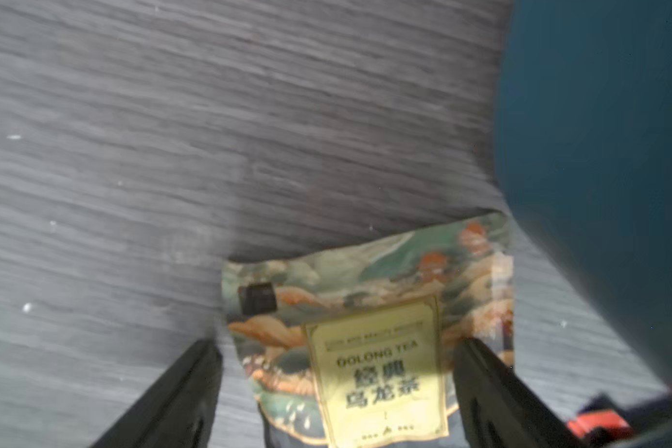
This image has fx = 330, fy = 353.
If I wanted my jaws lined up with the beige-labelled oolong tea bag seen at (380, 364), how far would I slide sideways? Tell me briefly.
My estimate is 14 millimeters to the right.
